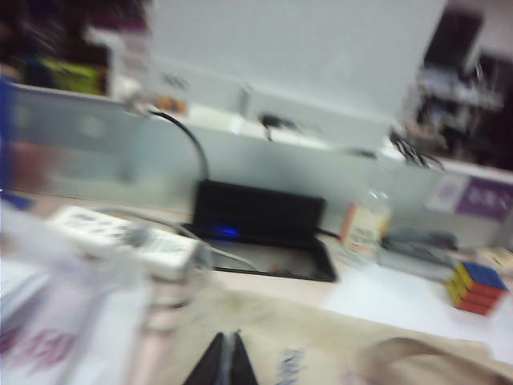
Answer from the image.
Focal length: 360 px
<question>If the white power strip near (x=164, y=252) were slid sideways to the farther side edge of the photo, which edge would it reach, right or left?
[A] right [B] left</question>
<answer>A</answer>
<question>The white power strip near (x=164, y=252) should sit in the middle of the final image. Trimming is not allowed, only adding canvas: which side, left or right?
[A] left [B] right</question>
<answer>A</answer>
